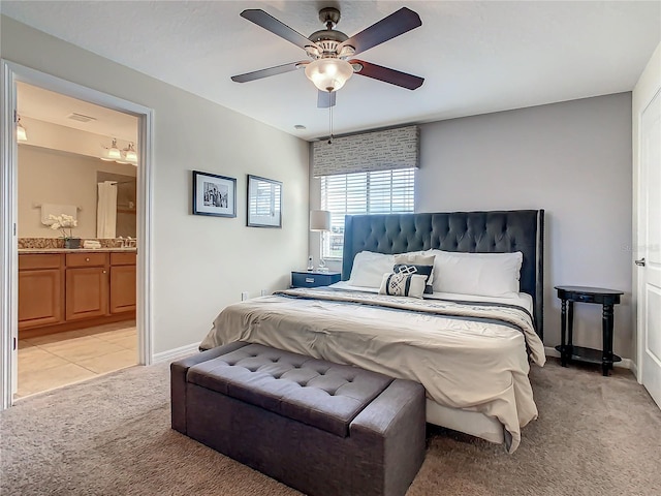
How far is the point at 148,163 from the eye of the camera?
3.17m

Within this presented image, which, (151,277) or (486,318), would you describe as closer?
(486,318)

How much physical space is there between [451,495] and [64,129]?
5683 millimetres

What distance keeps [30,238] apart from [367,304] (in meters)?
4.52

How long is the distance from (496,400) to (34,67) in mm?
3508

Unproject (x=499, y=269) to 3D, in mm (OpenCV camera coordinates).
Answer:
(1558, 195, 3326)

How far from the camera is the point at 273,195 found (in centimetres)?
454

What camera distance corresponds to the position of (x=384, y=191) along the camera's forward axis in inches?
180

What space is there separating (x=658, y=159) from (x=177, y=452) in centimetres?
359

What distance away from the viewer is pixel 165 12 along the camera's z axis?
7.36ft

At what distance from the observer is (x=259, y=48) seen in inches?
104

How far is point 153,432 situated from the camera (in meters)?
2.07

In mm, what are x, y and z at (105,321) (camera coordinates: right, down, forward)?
(-2960, 973, 4750)

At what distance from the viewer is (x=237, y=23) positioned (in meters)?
2.35

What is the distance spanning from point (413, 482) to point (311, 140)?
172 inches

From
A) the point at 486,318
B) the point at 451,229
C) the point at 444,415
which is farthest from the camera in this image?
the point at 451,229

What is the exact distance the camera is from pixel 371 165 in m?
4.53

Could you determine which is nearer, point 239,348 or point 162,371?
point 239,348

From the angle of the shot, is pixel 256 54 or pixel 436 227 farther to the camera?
pixel 436 227

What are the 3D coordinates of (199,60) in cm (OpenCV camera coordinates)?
(-103, -148, 284)

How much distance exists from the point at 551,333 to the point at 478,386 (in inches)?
95.8

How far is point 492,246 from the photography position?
12.2ft

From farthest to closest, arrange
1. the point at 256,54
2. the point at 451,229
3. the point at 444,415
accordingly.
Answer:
the point at 451,229
the point at 256,54
the point at 444,415
